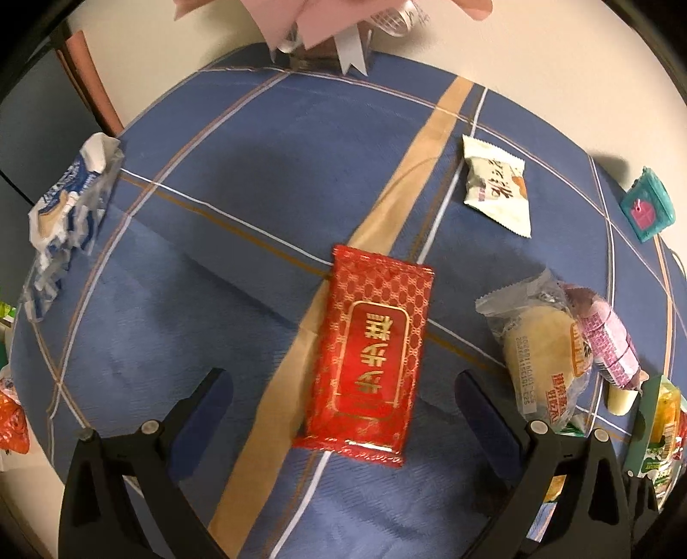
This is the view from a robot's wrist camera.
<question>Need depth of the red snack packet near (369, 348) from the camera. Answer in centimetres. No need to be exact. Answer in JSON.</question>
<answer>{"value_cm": 13}</answer>
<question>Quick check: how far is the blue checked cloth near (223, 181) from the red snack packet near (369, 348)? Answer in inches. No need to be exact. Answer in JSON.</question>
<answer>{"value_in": 6}</answer>
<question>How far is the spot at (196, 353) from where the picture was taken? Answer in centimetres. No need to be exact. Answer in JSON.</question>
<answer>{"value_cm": 14}</answer>
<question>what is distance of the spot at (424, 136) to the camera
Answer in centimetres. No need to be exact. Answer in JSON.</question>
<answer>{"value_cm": 20}</answer>
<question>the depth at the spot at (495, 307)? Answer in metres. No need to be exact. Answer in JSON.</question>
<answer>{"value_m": 0.12}</answer>
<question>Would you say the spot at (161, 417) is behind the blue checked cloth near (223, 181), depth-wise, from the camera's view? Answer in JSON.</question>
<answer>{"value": false}</answer>
